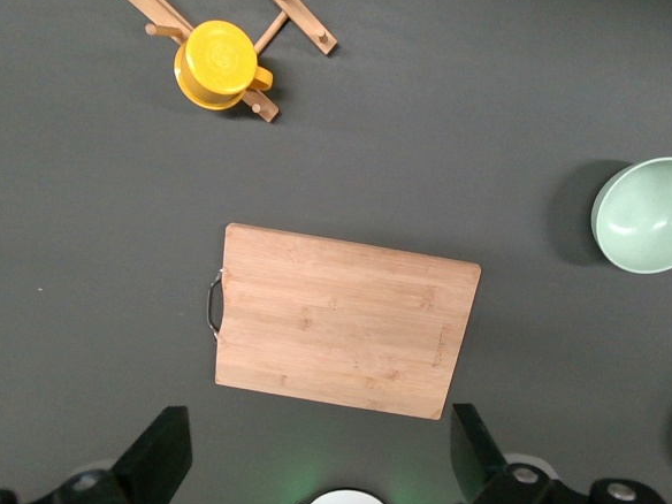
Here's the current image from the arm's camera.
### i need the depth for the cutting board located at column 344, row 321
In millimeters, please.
Its depth is about 599 mm.

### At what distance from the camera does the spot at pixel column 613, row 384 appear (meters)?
Depth: 0.615 m.

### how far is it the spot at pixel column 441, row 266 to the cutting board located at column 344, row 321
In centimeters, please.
My estimate is 14.8 cm.

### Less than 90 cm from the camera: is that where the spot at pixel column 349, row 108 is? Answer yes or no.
Yes

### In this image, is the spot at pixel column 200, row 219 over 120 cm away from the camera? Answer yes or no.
No

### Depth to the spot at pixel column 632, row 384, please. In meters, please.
Close to 0.613 m.

